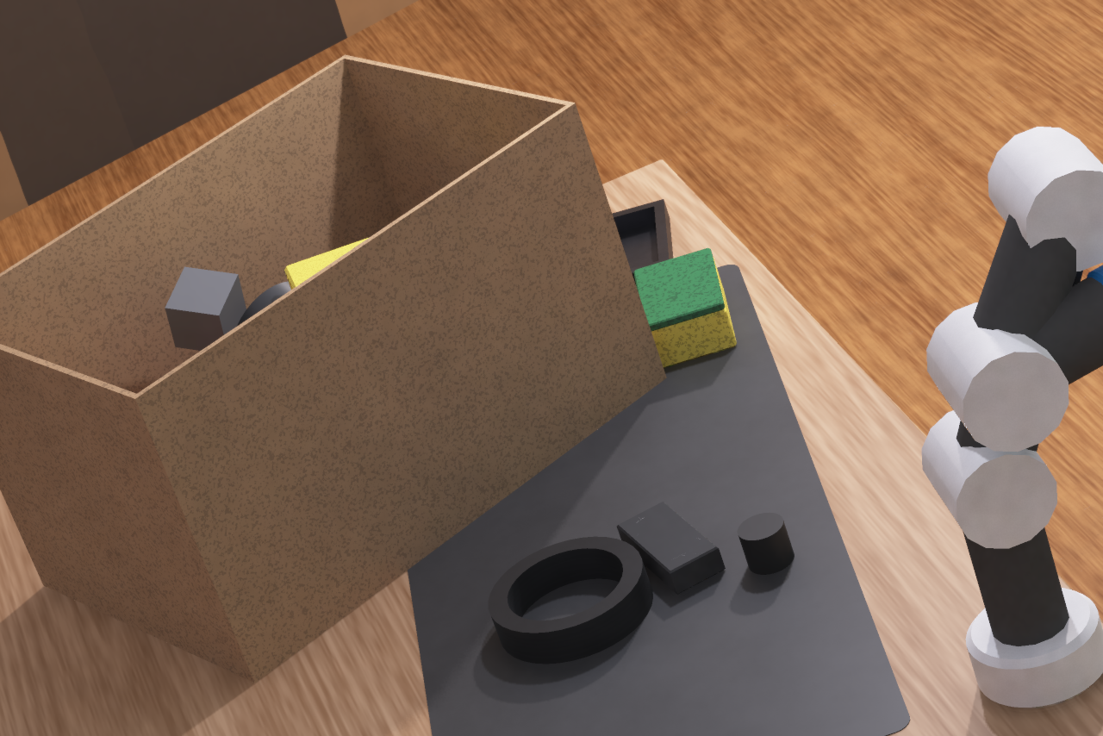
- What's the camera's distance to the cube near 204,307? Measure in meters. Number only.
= 2.31
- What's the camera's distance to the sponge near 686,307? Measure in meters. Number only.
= 2.35
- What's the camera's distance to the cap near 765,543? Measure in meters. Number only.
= 2.09
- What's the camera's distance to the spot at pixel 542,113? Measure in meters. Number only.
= 2.28
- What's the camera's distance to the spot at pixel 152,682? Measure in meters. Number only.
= 2.21
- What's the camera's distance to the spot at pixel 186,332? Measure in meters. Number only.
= 2.32
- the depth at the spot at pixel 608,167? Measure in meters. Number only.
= 4.36
